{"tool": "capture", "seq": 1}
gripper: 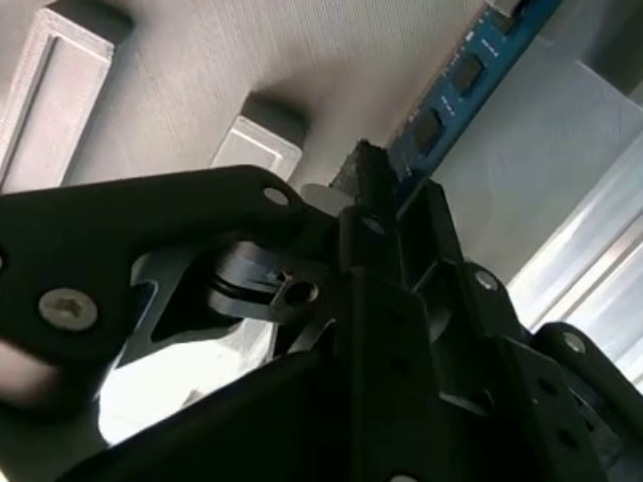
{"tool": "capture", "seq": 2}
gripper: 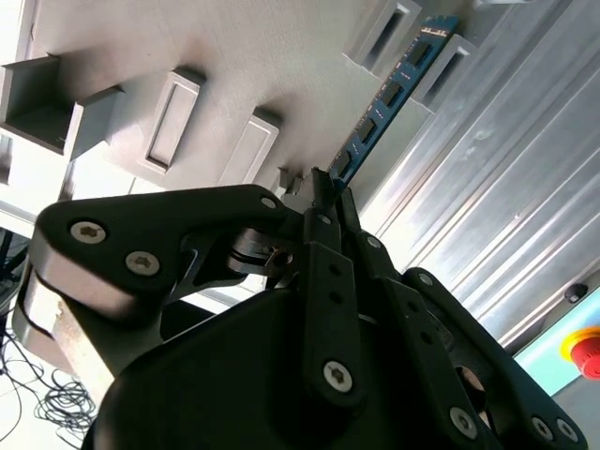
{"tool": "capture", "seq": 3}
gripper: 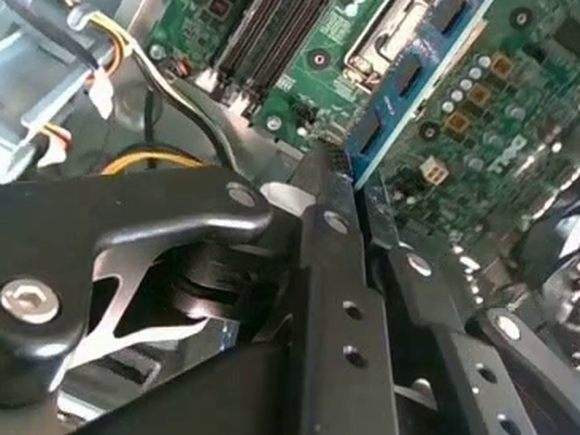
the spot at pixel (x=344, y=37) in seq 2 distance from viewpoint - 19.3cm
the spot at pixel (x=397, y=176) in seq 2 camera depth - 23.9cm
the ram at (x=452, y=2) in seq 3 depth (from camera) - 15.6cm
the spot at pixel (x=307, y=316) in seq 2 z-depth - 7.7cm
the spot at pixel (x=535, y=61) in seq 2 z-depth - 20.5cm
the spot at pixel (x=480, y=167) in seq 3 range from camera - 35.6cm
